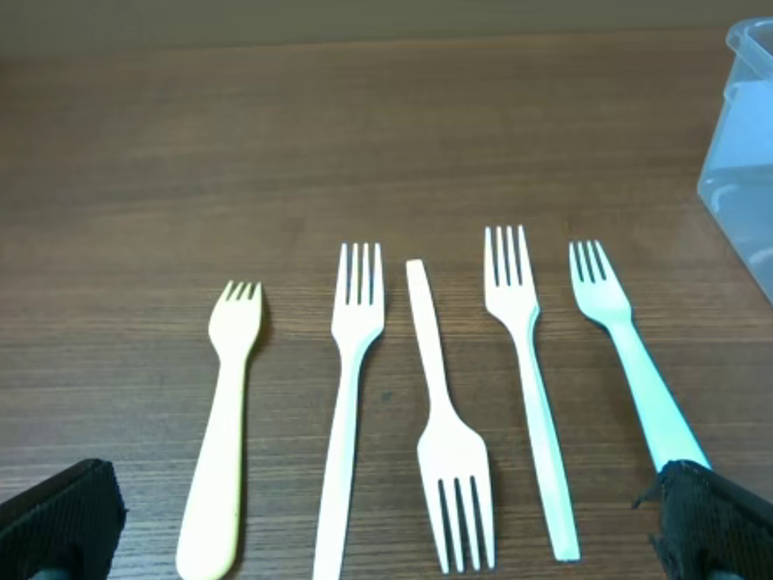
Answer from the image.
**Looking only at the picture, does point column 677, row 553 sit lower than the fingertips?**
yes

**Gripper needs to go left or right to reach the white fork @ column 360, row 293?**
left

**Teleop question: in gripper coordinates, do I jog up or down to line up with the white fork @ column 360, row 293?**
down

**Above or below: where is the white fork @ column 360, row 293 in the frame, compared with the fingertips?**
above

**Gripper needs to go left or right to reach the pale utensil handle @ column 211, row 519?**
left

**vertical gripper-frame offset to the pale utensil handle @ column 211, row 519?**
down: 108 millimeters

